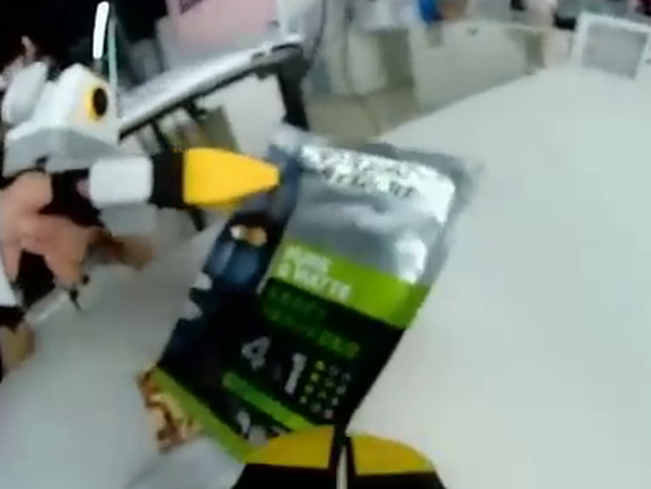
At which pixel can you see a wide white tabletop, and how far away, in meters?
(625,283), 0.155 meters

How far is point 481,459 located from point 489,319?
7.6 cm

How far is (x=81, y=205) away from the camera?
165 millimetres

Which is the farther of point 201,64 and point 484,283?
point 201,64

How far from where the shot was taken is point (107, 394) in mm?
182

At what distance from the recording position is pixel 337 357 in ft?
0.452

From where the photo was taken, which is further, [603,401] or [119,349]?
[119,349]

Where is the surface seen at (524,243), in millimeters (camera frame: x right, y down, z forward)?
(128, -2, 205)

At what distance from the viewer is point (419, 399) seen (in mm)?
143

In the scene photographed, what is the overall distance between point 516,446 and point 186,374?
0.514ft

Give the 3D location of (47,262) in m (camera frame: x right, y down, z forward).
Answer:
(-0.179, 0.008, 0.178)

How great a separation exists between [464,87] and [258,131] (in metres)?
1.538

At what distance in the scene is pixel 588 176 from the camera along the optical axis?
0.250 m

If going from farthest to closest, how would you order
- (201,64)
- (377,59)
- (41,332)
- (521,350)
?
(377,59) > (201,64) > (41,332) > (521,350)

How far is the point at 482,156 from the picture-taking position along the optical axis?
1.026ft

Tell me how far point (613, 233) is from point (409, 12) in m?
2.851

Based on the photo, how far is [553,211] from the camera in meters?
0.223

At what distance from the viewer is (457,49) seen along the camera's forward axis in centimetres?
208.7
